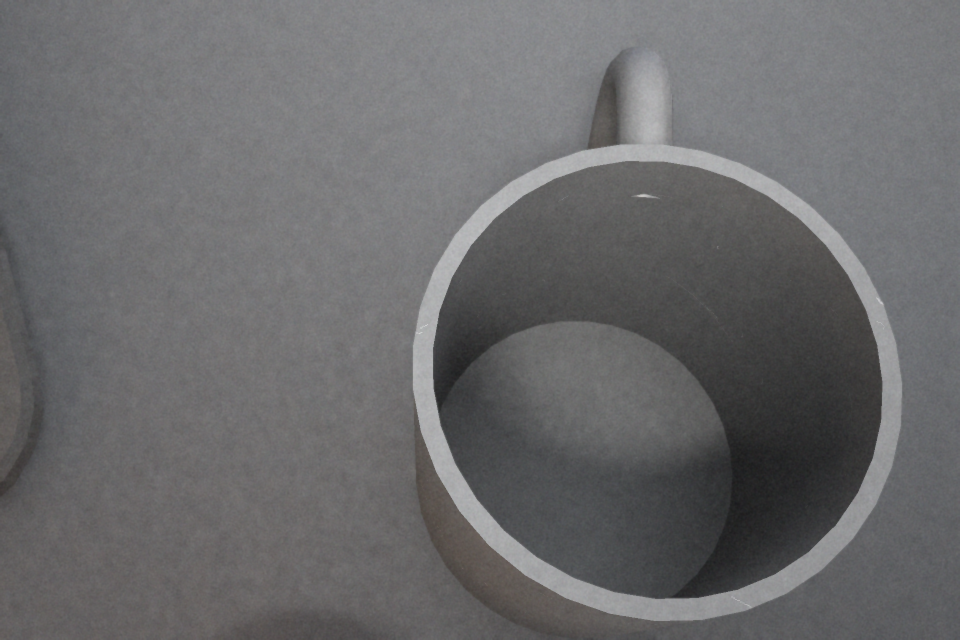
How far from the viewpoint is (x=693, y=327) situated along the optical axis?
0.756 feet

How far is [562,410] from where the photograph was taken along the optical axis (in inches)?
9.66

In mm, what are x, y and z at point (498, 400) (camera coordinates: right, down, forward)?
(4, 18, 245)

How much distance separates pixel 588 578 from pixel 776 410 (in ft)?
0.18

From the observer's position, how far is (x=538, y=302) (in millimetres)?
234

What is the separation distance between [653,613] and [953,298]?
0.15 m

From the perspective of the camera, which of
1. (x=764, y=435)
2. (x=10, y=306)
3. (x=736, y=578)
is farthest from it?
(x=10, y=306)

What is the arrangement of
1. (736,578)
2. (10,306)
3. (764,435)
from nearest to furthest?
(736,578)
(764,435)
(10,306)

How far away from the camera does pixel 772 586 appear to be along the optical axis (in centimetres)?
15.3

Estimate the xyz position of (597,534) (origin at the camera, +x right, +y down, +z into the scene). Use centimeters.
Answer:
(2.6, 4.7, 23.7)

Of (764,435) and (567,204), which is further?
(764,435)

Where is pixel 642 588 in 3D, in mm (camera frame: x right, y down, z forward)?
(35, 58, 234)

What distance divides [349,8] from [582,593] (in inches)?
7.13

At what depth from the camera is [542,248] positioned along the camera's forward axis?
201 mm

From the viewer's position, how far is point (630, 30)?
0.28 metres

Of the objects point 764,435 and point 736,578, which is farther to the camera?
point 764,435

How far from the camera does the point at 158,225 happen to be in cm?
25.8

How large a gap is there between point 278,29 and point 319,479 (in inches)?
4.58

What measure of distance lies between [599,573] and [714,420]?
0.144 feet

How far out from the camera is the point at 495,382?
247 mm

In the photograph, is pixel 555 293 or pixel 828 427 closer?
pixel 828 427

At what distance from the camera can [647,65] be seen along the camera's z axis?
193mm

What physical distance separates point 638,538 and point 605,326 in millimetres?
49
